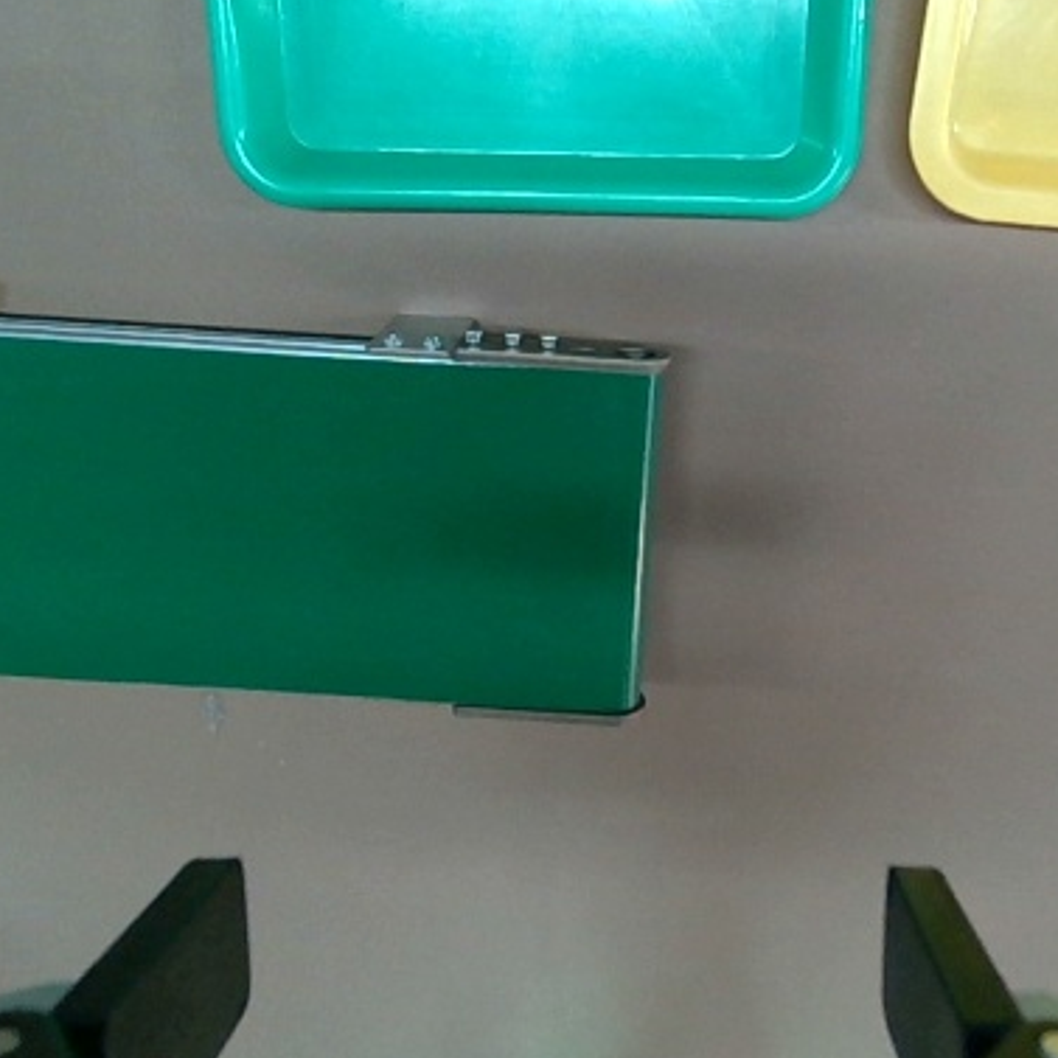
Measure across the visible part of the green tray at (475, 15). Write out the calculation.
Actual size ≈ 25.0 cm
Edge pixels: (209, 18), (865, 18)
Apparent size = 865 - 209 = 656 px
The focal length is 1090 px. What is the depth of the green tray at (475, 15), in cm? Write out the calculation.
Depth = focal length × actual size / apparent size = 1090 × 25.0 / 656 = 41.5 cm
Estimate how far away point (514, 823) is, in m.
0.567
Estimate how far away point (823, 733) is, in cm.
54.5
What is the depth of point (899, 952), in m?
0.140
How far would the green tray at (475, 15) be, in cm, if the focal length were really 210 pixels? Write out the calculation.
Depth = focal length × actual size / apparent size = 210 × 25.0 / 656 = 8.0 cm
